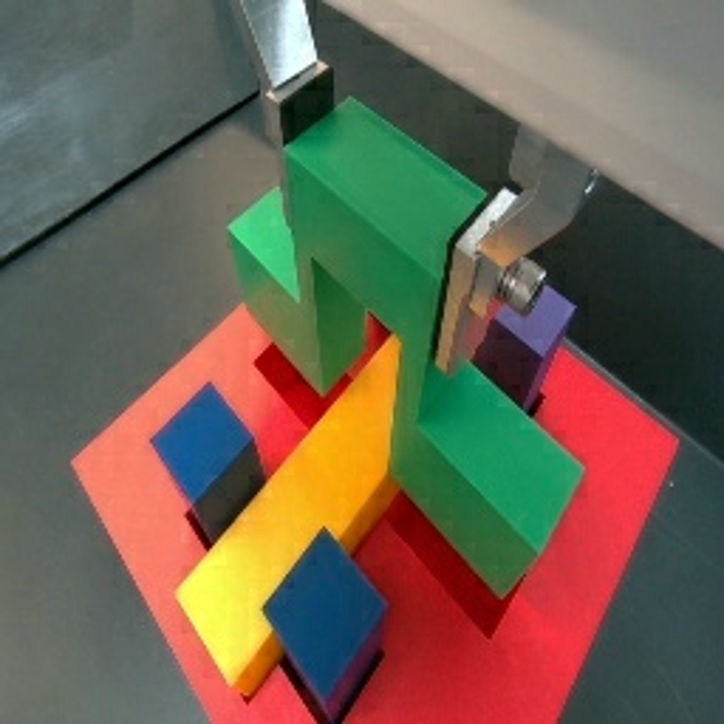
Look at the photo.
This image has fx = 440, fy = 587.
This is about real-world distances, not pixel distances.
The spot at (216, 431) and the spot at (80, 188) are 12.8 inches apart.
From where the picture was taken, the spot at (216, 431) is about 6.9 inches away.
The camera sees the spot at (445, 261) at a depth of 4.6 inches.
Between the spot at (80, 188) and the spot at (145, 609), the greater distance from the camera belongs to the spot at (80, 188).
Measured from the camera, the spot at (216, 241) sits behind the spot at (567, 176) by 11.6 inches.
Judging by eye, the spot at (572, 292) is 12.3 inches from the camera.
